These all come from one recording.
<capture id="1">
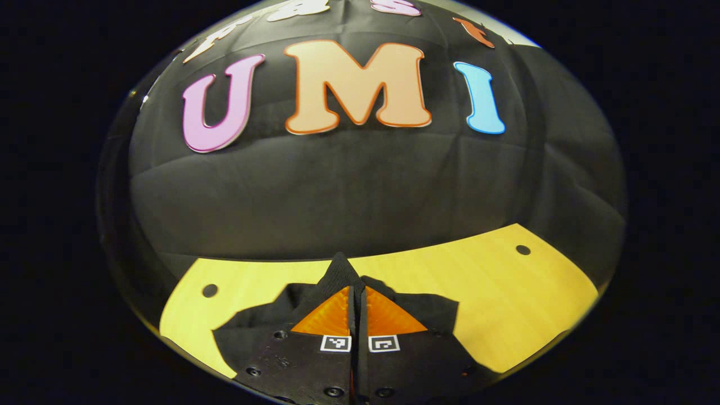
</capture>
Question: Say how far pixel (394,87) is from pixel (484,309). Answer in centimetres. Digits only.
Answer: 58.0

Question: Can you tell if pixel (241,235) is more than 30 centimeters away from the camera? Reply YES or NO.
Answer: YES

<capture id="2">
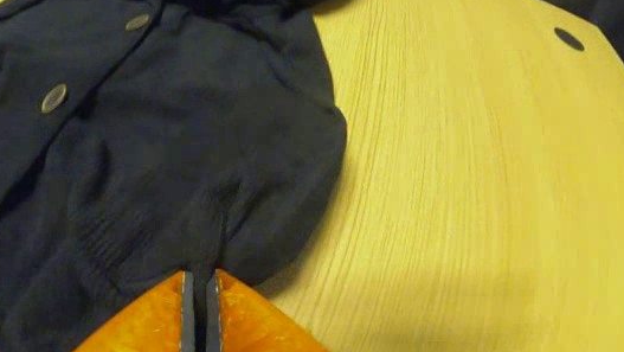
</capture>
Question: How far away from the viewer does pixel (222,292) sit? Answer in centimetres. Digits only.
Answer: 12.6

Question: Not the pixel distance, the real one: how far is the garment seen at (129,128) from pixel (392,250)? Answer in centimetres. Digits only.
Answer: 18.3

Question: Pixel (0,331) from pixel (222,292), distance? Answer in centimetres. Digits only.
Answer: 12.0

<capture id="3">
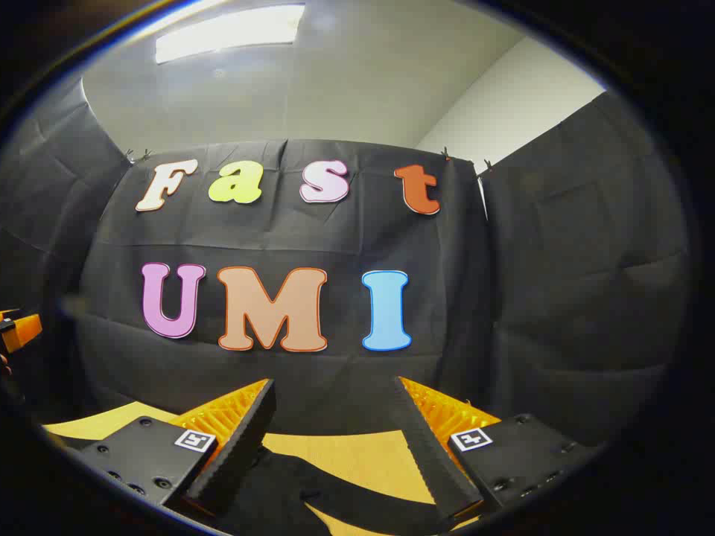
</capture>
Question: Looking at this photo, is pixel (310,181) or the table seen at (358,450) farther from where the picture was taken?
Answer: pixel (310,181)

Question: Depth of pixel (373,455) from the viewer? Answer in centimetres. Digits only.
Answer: 52.0

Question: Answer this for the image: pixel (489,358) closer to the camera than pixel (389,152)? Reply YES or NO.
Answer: YES

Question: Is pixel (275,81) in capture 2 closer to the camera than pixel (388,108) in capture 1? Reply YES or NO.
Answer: YES

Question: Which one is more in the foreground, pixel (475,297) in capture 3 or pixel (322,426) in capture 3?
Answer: pixel (322,426) in capture 3

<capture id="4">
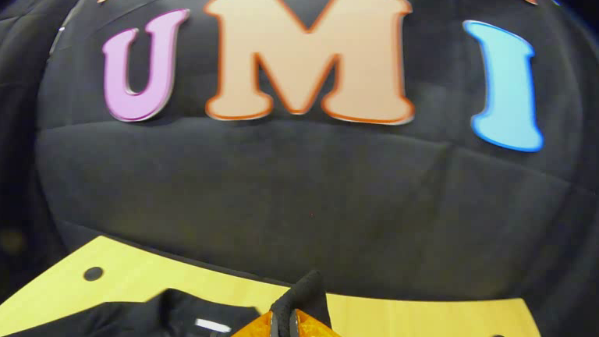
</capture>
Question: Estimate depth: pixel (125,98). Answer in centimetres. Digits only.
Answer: 42.2

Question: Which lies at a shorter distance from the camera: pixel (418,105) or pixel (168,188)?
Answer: pixel (418,105)

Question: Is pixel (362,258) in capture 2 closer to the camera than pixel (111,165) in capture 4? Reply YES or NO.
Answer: YES

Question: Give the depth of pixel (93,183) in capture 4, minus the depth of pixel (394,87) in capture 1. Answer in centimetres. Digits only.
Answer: 12.3

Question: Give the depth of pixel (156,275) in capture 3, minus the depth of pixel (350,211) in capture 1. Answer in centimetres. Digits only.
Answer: 26.7

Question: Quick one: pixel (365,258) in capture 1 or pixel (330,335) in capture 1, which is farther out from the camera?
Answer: pixel (365,258) in capture 1

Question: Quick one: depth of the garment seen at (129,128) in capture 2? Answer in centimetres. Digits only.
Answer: 22.7

